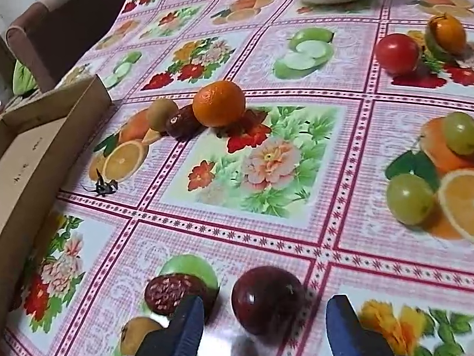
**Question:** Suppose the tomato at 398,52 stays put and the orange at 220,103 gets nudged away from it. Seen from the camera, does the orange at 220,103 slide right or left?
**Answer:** Left

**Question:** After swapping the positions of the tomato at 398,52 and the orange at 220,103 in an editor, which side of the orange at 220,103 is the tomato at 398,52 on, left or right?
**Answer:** Left

